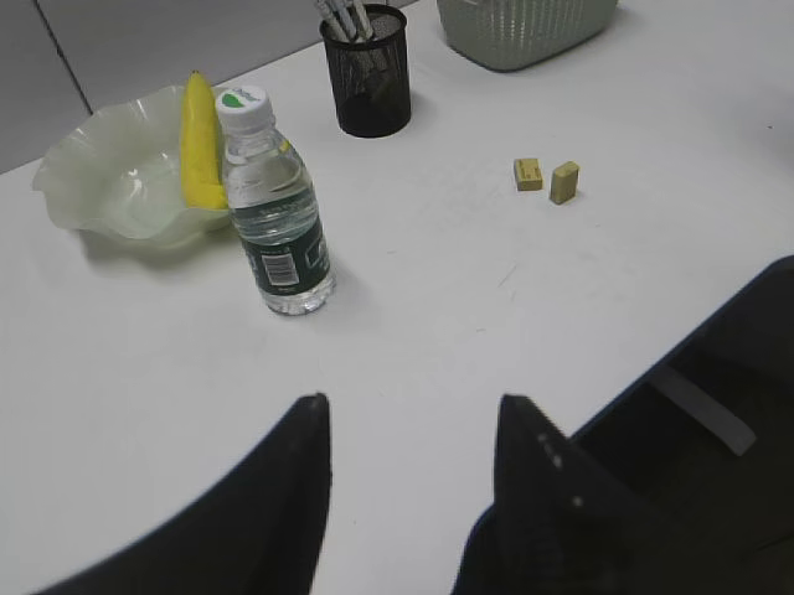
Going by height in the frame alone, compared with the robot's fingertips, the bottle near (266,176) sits higher.
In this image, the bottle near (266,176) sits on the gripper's left.
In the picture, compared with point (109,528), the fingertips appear higher.
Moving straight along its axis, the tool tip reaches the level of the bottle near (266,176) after 11 in.
